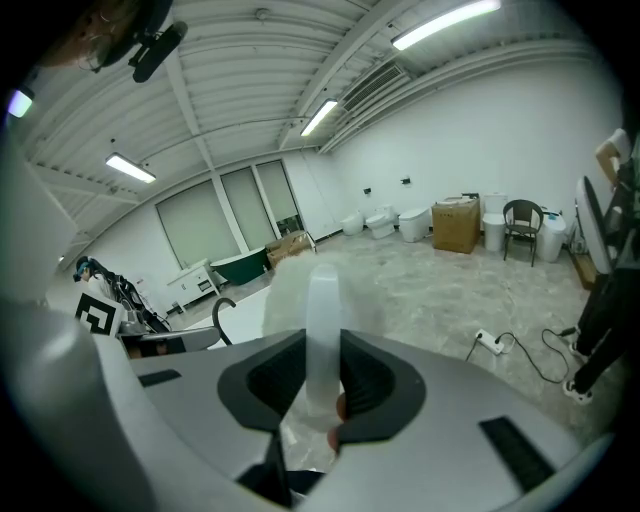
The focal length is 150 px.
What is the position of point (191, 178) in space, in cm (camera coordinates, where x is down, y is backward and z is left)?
(-192.2, -267.8, 319.0)

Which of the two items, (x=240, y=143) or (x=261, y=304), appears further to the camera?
(x=240, y=143)

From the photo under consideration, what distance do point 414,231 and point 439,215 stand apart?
662 mm

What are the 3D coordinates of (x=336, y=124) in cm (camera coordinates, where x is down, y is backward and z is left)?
(-327.6, -297.3, -29.4)

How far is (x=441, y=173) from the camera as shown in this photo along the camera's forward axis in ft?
6.826

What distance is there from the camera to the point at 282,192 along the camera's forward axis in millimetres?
3953

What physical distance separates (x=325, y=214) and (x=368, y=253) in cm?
230.7

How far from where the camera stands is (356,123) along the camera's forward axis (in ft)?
8.379

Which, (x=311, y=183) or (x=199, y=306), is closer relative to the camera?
(x=199, y=306)

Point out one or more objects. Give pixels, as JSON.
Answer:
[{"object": "white plastic handle", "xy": [322, 319]}]

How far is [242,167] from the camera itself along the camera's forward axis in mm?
3245

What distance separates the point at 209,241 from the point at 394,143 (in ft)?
15.685

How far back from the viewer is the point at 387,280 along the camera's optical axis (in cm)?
176.4

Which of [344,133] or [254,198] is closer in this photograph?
[344,133]

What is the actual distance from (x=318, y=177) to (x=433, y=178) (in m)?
3.062

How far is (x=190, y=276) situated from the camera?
266.8 centimetres

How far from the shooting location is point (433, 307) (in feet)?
3.799

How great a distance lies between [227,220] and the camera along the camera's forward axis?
129.75 inches
